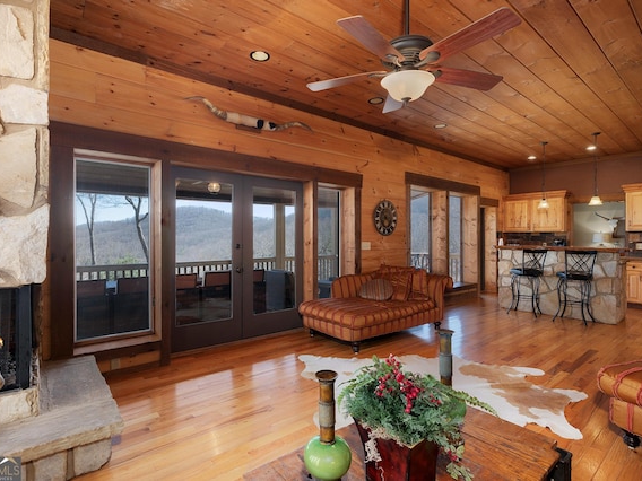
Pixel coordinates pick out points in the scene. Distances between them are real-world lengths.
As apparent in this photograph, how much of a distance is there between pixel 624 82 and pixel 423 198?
16.3 ft

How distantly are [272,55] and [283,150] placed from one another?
1.33 m

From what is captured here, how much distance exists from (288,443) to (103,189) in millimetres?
3007

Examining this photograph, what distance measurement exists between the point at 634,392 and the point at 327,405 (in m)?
2.27

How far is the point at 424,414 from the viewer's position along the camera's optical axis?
121 centimetres

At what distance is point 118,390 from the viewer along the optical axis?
311 cm

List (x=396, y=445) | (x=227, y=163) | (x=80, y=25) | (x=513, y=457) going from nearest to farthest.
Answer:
(x=396, y=445) < (x=513, y=457) < (x=80, y=25) < (x=227, y=163)

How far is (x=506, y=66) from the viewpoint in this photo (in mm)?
3802

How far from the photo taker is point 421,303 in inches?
196

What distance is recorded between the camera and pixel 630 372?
2.43 m

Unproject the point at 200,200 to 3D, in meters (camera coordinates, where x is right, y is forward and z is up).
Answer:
(-1.46, 4.27, 0.48)

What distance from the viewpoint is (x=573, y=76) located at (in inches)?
160

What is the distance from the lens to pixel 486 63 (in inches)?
146

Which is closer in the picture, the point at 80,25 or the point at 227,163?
the point at 80,25

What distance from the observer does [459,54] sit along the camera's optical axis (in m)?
3.52

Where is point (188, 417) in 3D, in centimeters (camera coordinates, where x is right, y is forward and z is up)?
(-100, 266, -133)

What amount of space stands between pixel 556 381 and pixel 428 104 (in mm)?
3618

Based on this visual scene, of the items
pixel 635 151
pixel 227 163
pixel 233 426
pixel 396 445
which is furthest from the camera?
pixel 635 151

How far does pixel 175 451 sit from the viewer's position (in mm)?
2237

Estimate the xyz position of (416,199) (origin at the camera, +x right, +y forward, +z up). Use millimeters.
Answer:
(2341, 8870, 1015)

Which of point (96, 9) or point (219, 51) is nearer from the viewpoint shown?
point (96, 9)

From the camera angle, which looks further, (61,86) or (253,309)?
(253,309)

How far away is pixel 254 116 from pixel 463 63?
8.03ft
